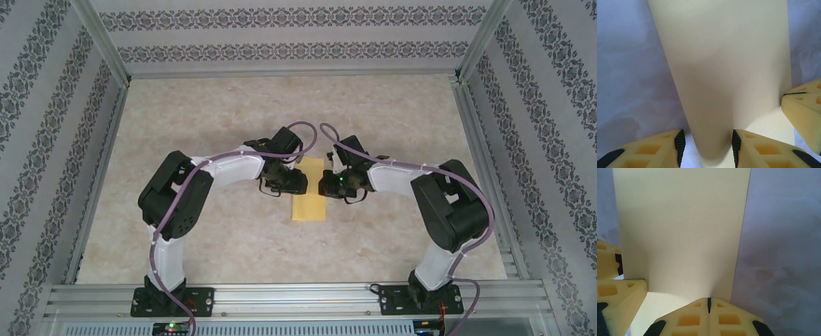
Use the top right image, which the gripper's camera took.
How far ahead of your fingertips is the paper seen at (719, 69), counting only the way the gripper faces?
1.7 cm.

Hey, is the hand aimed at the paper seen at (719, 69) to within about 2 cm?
No.

